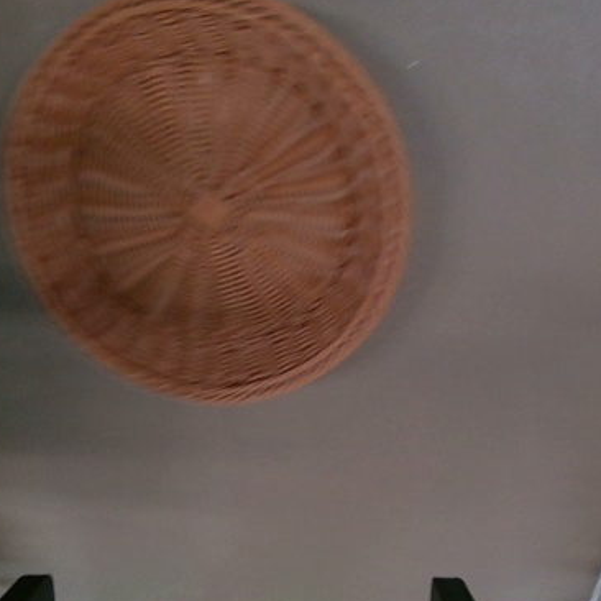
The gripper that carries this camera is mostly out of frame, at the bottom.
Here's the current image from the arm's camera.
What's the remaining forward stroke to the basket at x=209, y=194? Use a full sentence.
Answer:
Projected onto the approach axis, the distance from the fingertips to the basket at x=209, y=194 comes to 351 mm.
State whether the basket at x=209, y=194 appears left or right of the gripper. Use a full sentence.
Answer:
Aligning the TCP with the basket at x=209, y=194 requires a shift to the left.
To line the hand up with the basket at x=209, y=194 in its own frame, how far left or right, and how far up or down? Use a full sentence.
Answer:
To center the basket at x=209, y=194 on the tool axis, the gripper moves 51 mm left and 140 mm up.
